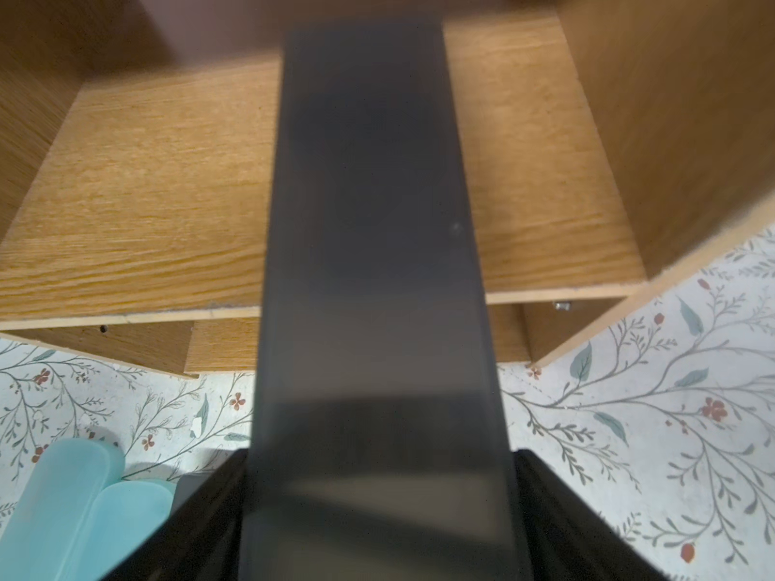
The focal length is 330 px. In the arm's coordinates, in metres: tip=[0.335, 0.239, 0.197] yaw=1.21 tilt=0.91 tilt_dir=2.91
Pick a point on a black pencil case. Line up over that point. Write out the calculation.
Black pencil case: pixel (369, 226)
Going straight down, the gripper lands at: (391, 469)
Offset right in the picture ≈ -0.003 m
Offset up in the picture ≈ 0.070 m
Picture right, in the arm's axes = (cos(yaw), sin(yaw)) = (cos(1.21), sin(1.21)) = (0.353, 0.936)
Picture up, in the arm's axes = (-sin(yaw), cos(yaw)) = (-0.936, 0.353)
Move = offset right · picture right + offset up · picture up = -0.003 · (0.353, 0.936) + 0.070 · (-0.936, 0.353) = (-0.067, 0.022) m
Goal = tip + move = (0.335, 0.239) + (-0.067, 0.022) = (0.268, 0.261) m
Distance to move = √((-0.067)² + 0.022²) = 0.071 m
Lined up before the move (within 0.02 m)? 0.071 ≥ 0.02, so no
